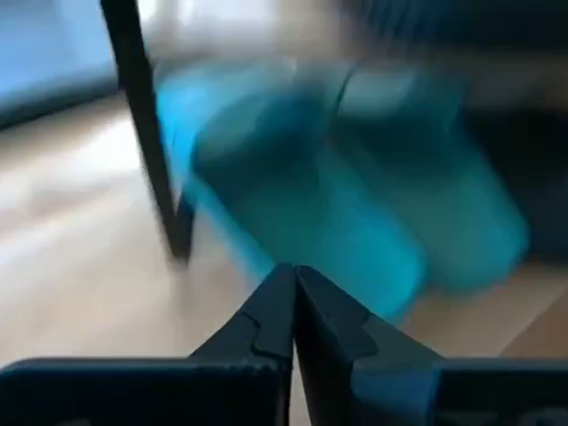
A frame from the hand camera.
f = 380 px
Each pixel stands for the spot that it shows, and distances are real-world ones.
The estimated distance from the point at (58, 341) to the point at (109, 232) is 66 millimeters.
The photo places the point at (58, 341) at a depth of 185 millimeters.
The point at (320, 349) appears at a camera distance of 76 millimeters.
In the real scene, the point at (534, 356) and the point at (556, 299) are separated by 38 millimeters, point to point.
The point at (289, 178) sits 218 millimeters from the camera.
The point at (312, 104) sits 232 millimeters from the camera.
From the look of it, the point at (556, 299) is 223 millimeters from the camera.
